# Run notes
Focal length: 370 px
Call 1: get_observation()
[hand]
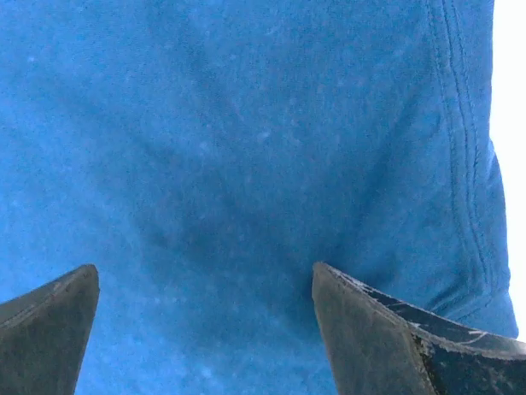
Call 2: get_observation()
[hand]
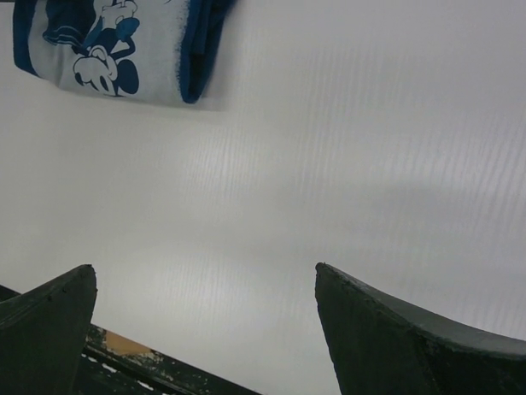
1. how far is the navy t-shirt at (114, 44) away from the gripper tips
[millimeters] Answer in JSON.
{"estimate_mm": 233}
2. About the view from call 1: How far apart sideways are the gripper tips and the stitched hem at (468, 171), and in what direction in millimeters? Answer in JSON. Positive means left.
{"left_mm": -91}
